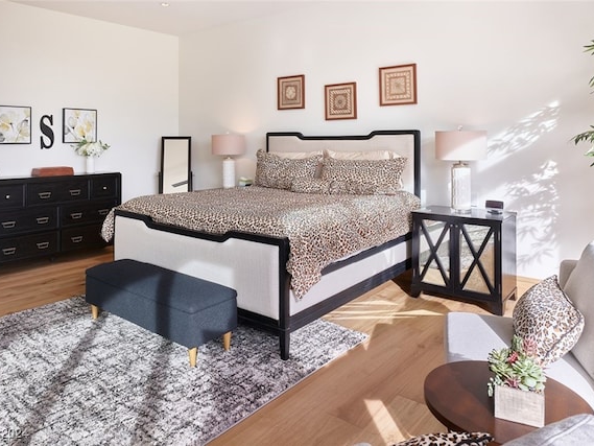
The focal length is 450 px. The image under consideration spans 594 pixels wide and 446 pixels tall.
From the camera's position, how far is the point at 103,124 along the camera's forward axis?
5725 millimetres

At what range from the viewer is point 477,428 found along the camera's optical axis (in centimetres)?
122

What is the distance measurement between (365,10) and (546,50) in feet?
5.93

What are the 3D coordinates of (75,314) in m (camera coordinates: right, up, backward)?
(-1.64, -0.68, -3.37)

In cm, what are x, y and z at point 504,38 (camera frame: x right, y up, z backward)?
(180, 160, -389)

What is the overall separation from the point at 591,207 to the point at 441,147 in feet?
4.22

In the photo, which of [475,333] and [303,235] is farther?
[303,235]

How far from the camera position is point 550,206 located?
3806mm

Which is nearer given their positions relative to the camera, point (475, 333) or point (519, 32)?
point (475, 333)

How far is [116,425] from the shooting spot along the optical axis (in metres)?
2.01

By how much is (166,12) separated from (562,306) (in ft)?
17.0

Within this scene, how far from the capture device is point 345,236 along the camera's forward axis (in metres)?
3.11

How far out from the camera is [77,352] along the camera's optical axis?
2747mm

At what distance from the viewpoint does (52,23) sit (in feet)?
16.8

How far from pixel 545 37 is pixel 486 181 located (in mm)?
1264

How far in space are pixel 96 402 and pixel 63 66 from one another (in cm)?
443

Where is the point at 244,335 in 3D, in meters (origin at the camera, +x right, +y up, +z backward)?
(-0.34, -0.74, -2.98)

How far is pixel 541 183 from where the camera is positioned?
12.6 ft

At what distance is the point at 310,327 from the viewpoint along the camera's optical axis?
124 inches

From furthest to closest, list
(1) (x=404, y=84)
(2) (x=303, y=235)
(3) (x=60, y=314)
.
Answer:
(1) (x=404, y=84) > (3) (x=60, y=314) > (2) (x=303, y=235)

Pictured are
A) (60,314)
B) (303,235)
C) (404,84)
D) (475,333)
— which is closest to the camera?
(475,333)

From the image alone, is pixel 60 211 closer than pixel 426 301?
No

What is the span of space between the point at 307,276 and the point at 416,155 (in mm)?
2208
